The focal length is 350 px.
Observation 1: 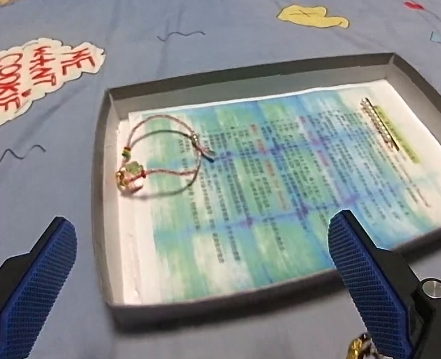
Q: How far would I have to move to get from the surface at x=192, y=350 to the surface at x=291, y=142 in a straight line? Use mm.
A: A string stretched from the surface at x=192, y=350 to the surface at x=291, y=142 would measure 181 millimeters.
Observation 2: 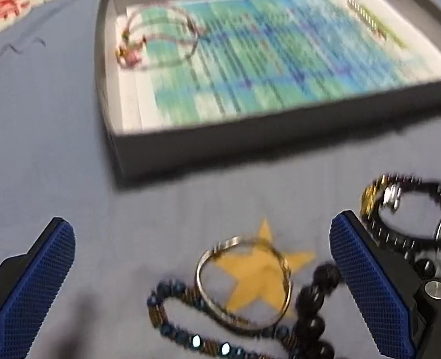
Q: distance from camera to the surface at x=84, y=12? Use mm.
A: The camera sees the surface at x=84, y=12 at a depth of 289 millimeters.
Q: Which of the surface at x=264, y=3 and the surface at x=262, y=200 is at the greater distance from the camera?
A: Of the surface at x=264, y=3 and the surface at x=262, y=200, the one with the larger depth is the surface at x=264, y=3.
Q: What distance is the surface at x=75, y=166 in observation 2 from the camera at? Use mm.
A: The estimated depth of the surface at x=75, y=166 in observation 2 from the camera is 196 millimeters.
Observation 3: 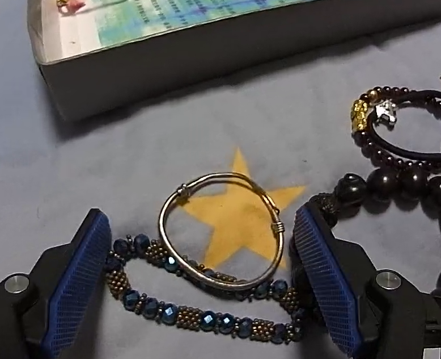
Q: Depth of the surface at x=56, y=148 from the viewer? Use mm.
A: Along the camera's viewing axis, the surface at x=56, y=148 is 147 millimeters out.
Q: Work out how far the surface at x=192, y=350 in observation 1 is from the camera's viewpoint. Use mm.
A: From the lens, the surface at x=192, y=350 in observation 1 is about 186 millimeters away.
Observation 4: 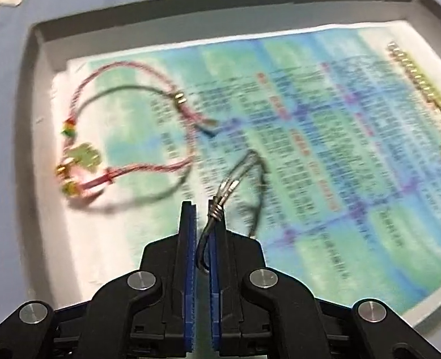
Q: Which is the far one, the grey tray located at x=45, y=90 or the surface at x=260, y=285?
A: Seen from the camera, of the grey tray located at x=45, y=90 and the surface at x=260, y=285 the further one is the grey tray located at x=45, y=90.
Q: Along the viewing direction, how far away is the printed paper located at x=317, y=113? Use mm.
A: The scene depth at the printed paper located at x=317, y=113 is 186 millimeters.
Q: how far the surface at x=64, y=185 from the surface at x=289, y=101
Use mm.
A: The surface at x=64, y=185 and the surface at x=289, y=101 are 124 millimeters apart.
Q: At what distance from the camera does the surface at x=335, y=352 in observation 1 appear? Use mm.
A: In camera coordinates, the surface at x=335, y=352 in observation 1 has a depth of 185 millimeters.
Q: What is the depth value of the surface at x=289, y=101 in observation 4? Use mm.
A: The surface at x=289, y=101 in observation 4 is at a depth of 187 millimeters.
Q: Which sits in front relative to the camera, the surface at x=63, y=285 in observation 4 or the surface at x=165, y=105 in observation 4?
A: Comparing how far the surface at x=63, y=285 in observation 4 and the surface at x=165, y=105 in observation 4 are from the camera, the nearer is the surface at x=63, y=285 in observation 4.
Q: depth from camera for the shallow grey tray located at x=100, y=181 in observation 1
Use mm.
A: The picture puts the shallow grey tray located at x=100, y=181 in observation 1 at a depth of 233 millimeters.
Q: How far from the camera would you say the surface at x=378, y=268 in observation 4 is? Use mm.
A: The scene depth at the surface at x=378, y=268 in observation 4 is 146 millimeters.
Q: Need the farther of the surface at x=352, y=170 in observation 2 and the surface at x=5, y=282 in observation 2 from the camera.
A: Between the surface at x=352, y=170 in observation 2 and the surface at x=5, y=282 in observation 2, the more distant from the lens is the surface at x=352, y=170 in observation 2.
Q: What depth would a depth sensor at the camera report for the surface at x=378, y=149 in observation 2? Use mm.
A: The camera sees the surface at x=378, y=149 in observation 2 at a depth of 207 millimeters.
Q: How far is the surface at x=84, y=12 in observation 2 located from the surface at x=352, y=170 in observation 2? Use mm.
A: From the surface at x=84, y=12 in observation 2 to the surface at x=352, y=170 in observation 2 it is 276 millimeters.
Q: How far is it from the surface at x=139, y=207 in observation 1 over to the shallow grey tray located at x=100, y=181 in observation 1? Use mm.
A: The shallow grey tray located at x=100, y=181 in observation 1 lies at a distance from the surface at x=139, y=207 in observation 1 of about 34 millimeters.
